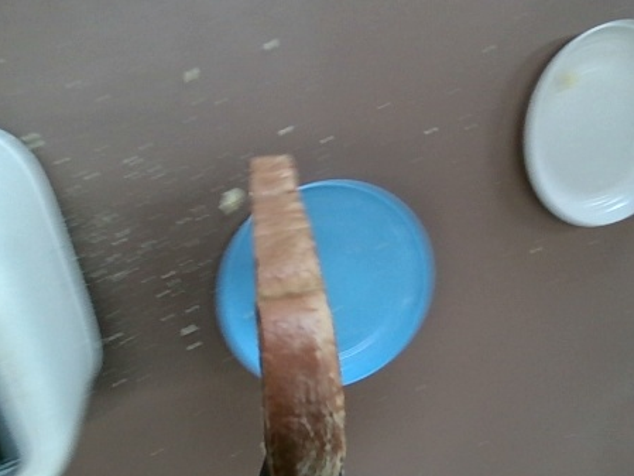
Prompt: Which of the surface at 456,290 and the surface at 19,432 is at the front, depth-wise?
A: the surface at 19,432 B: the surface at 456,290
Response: A

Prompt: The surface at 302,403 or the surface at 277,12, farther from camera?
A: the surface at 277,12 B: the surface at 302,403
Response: A

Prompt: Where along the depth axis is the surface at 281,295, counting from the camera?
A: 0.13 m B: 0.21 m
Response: A

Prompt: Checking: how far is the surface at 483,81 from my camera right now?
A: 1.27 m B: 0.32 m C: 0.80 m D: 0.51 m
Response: D

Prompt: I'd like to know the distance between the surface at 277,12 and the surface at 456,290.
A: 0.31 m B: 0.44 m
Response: A

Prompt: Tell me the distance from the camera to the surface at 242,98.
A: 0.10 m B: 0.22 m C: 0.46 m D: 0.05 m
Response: C

